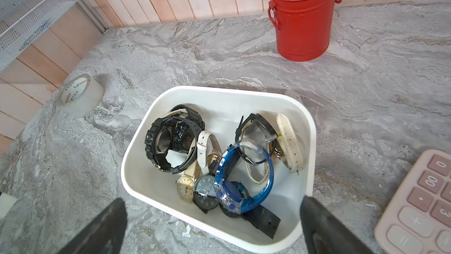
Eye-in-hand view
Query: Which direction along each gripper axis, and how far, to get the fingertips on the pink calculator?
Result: Right by 0.208 meters, down by 0.093 meters, forward by 0.051 meters
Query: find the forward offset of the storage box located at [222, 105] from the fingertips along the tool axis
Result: 0.216 meters
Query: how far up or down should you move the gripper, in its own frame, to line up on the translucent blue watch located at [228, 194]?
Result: Down by 0.109 meters
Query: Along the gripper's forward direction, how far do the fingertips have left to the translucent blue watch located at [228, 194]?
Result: 0.096 meters
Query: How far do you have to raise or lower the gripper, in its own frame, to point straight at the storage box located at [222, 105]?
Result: Down by 0.064 meters
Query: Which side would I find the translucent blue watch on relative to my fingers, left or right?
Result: Right
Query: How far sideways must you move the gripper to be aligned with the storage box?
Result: Right by 0.008 meters
